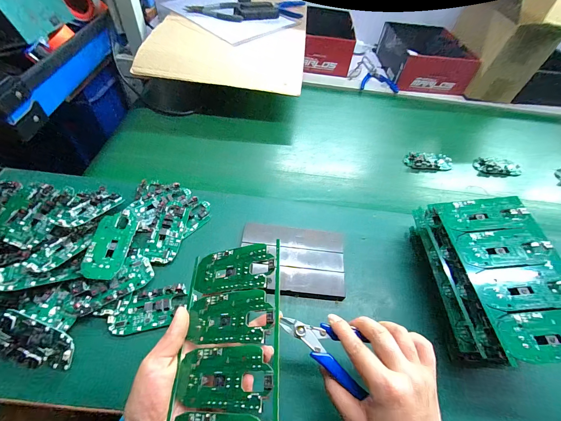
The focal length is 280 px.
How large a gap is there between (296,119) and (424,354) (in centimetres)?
50.4

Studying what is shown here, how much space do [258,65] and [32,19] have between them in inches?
16.73

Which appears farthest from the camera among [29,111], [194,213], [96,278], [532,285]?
[29,111]

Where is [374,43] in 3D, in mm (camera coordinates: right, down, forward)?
(278, -495, 822)

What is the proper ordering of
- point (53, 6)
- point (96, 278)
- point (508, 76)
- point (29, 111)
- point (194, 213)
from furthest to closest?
point (508, 76) > point (53, 6) > point (29, 111) > point (194, 213) > point (96, 278)

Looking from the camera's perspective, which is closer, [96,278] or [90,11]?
[96,278]

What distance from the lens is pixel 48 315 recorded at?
12.43 inches

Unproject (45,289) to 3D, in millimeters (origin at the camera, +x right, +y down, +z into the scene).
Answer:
(-279, 94, 331)

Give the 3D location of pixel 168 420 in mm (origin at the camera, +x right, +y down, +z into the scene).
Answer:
(-97, 181, 240)

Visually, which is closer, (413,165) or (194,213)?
(194,213)

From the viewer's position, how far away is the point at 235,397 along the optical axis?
0.22m

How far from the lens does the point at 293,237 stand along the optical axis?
1.360ft

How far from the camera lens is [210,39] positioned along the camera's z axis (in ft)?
1.98

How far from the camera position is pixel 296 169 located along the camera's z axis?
52.0 centimetres

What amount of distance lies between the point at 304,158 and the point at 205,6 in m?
0.49

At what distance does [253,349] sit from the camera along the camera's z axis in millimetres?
235

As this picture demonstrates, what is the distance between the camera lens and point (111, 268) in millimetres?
347

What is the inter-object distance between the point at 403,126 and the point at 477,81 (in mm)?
216

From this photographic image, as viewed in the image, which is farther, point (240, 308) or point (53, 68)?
point (53, 68)

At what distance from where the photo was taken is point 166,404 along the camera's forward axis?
0.794ft

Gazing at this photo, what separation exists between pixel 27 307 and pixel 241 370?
275mm

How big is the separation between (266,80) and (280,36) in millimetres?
158

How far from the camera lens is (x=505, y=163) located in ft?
1.87
